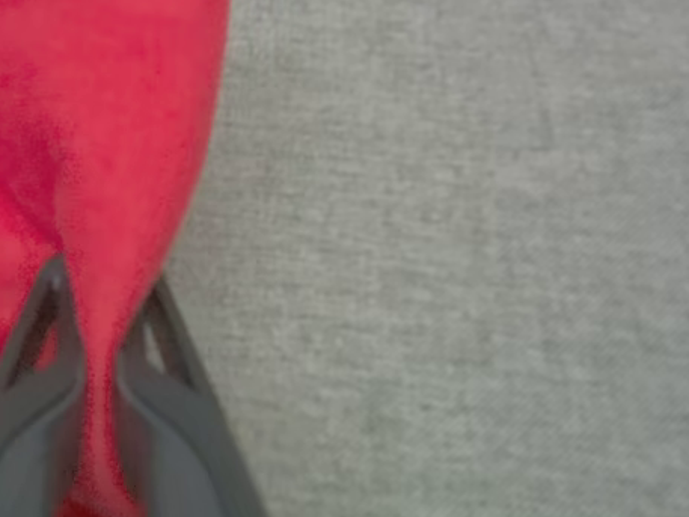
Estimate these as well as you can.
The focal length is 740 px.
1. How far off is the spot at <454, 317> from whoever took this picture? Roughly is fine.
approx. 13 centimeters
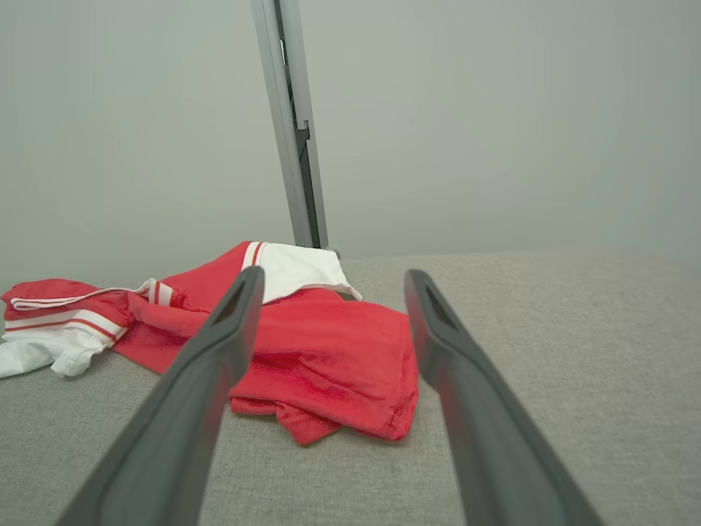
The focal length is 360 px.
2. How far off is the spot at <89, 376> from whoever took this picture? Roughly is fine.
approx. 28 centimeters
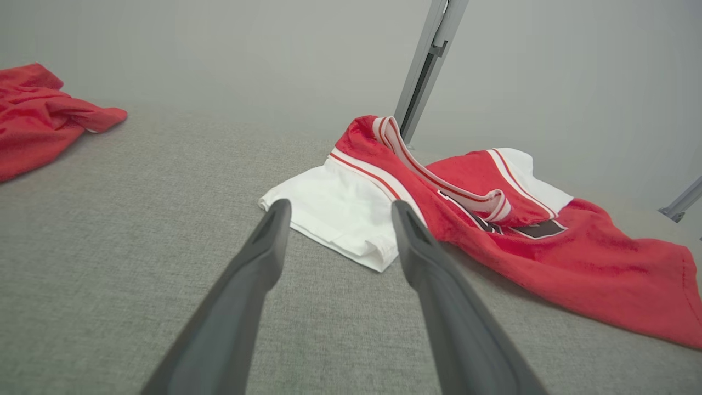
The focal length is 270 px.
3. How far off is the spot at <463, 120> from whoever took this picture? Roughly is fine.
approx. 70 centimeters
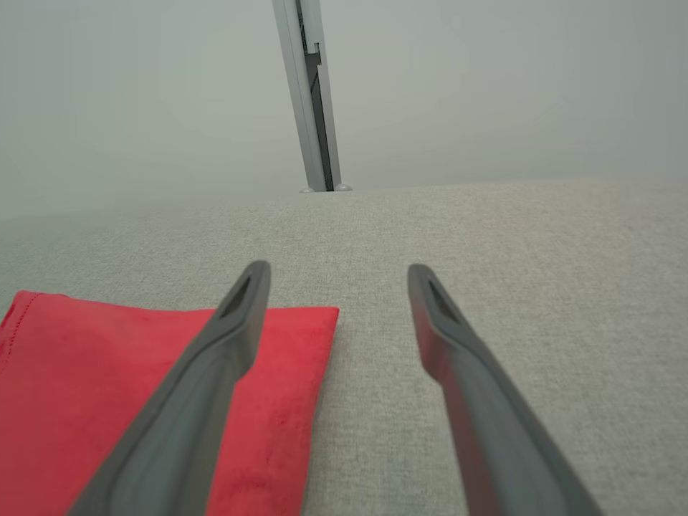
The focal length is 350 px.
4. How far off is the spot at <401, 260> from whoever took this picture? Roughly is fine.
approx. 27 centimeters
